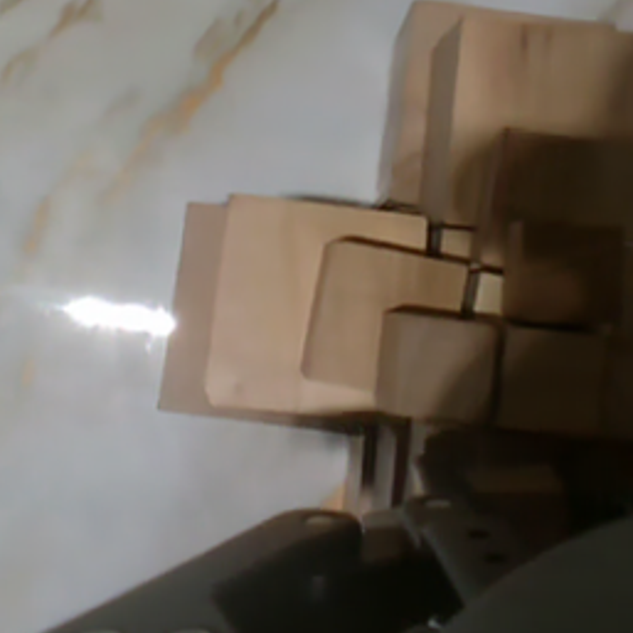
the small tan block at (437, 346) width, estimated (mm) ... 22
